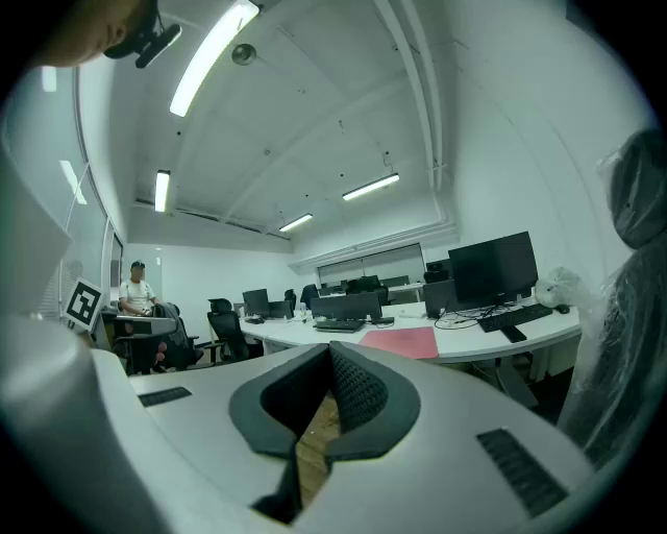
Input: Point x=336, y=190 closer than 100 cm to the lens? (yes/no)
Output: No
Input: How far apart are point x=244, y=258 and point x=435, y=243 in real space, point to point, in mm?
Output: 5310 mm
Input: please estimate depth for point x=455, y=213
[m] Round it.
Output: 3.03 m
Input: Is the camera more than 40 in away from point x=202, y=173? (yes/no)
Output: Yes
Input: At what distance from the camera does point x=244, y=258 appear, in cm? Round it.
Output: 440 cm
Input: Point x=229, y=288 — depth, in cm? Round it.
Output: 383 cm
